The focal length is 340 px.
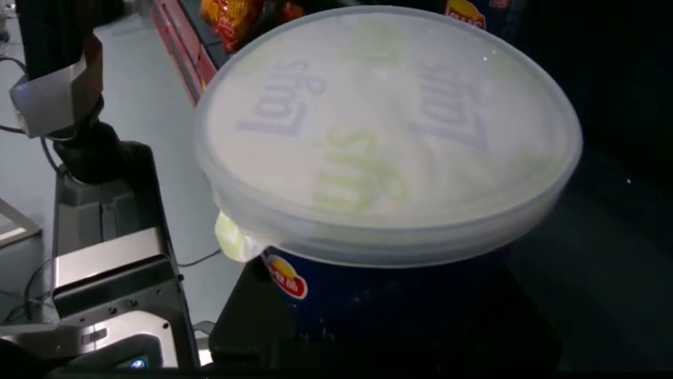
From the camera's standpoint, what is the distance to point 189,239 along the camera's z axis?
1.390 meters

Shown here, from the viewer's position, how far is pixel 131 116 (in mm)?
1896

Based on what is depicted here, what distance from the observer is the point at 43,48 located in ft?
1.345

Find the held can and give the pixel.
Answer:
(389, 137)

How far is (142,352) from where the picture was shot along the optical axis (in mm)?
431

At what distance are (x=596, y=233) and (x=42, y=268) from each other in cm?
182.8

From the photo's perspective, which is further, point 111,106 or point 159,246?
point 111,106

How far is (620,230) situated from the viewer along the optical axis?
35.7 cm

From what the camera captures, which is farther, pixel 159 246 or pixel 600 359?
pixel 159 246

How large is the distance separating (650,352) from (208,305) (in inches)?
46.89

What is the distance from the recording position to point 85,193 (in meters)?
0.558

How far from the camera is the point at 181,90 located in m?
2.002

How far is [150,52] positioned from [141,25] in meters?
0.454

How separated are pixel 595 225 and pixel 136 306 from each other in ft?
1.873

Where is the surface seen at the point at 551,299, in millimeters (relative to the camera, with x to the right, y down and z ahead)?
(204, 104, 323)

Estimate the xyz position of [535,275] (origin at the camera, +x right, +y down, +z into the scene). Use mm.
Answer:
(198, 85, 338)

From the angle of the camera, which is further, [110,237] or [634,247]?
[110,237]

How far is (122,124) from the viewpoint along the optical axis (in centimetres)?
185.7
